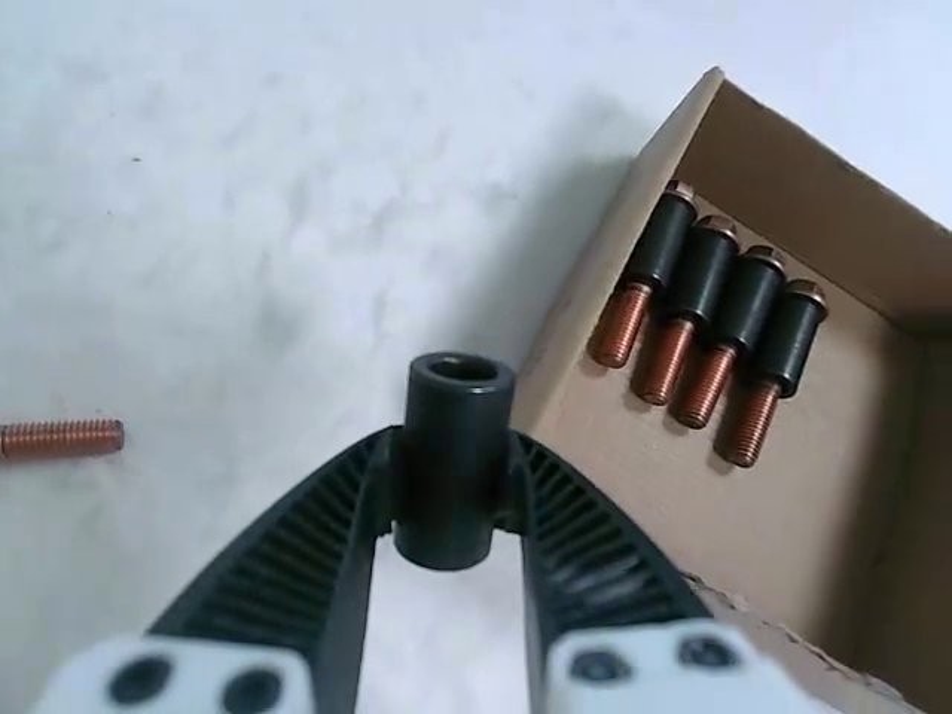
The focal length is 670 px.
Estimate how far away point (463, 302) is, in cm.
22.7
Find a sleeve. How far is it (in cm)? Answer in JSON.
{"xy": [458, 409], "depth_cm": 11.9}
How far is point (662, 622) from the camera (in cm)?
8.4
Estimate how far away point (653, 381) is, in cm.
22.5
